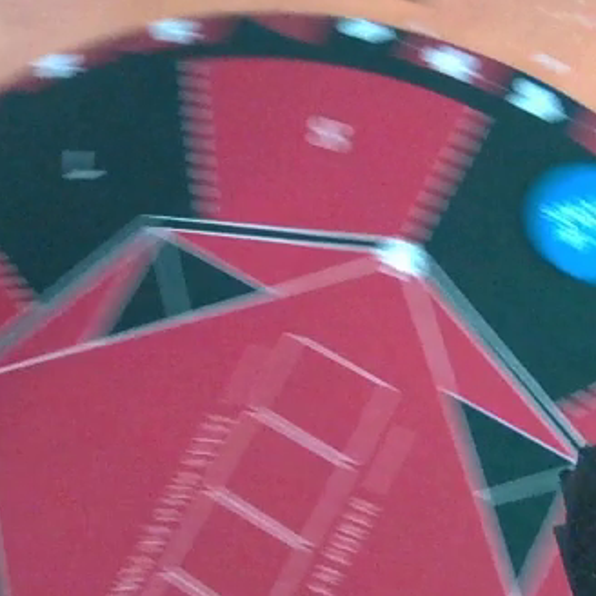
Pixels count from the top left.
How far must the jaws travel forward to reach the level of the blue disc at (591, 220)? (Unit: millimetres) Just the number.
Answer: 205
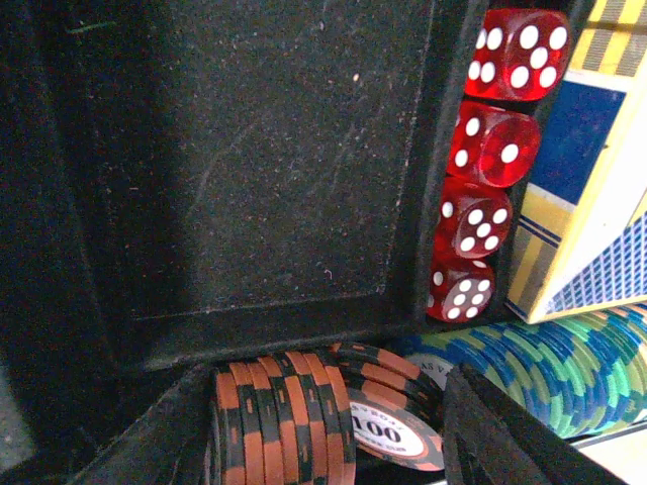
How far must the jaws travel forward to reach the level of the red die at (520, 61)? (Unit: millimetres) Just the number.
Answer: 21
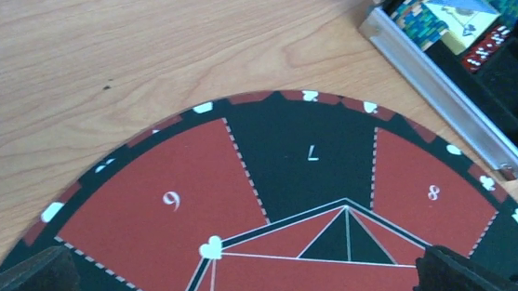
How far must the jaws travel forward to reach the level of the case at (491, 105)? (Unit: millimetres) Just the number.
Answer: 267
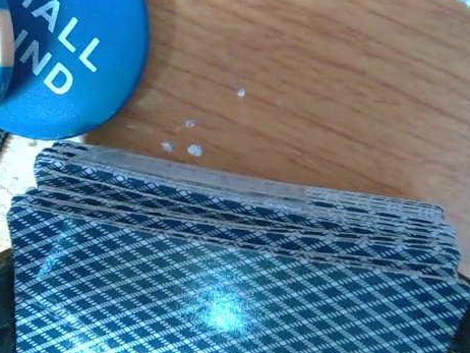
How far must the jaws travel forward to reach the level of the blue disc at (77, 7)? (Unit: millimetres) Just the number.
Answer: 11
